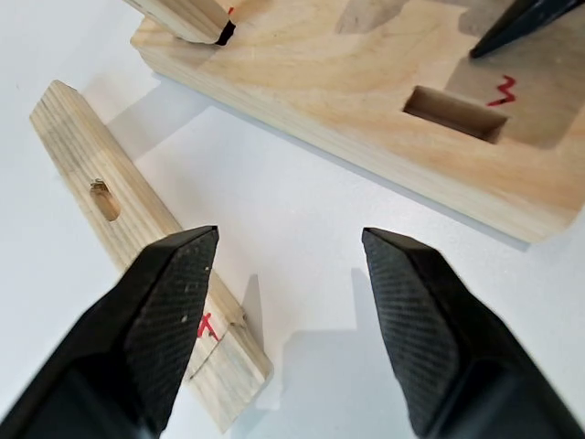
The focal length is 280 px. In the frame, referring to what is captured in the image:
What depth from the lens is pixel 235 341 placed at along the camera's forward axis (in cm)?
11.9

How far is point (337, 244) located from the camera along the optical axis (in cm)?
13.3

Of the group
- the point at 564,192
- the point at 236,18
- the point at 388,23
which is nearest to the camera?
the point at 564,192

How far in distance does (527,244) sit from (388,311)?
3.04 inches

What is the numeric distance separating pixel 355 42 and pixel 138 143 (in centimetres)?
14.5

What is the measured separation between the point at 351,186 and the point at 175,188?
0.340 ft

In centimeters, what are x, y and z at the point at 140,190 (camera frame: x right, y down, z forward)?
(-8.6, -2.0, 16.0)

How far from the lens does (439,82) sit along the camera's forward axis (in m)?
0.113

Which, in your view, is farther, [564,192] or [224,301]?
[224,301]

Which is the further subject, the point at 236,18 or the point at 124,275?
the point at 236,18

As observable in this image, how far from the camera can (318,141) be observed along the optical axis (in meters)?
0.140

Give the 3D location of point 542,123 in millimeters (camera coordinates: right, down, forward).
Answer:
(91, -37, 100)

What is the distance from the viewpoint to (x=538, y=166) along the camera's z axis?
9.8 centimetres

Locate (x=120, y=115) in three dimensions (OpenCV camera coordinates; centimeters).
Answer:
(-11.8, -7.7, 19.4)

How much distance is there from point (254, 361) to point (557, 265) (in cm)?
12.7

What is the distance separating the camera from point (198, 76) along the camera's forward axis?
0.522ft

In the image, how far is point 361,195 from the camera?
0.134 m

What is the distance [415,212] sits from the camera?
12.6 centimetres

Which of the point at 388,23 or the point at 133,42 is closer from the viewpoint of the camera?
the point at 388,23

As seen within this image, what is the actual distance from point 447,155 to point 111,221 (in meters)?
0.167

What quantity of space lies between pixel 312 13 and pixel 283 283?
13.4 centimetres

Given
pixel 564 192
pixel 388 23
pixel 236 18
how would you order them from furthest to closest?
pixel 236 18 > pixel 388 23 > pixel 564 192

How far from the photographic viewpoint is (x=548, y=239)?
11.1 centimetres
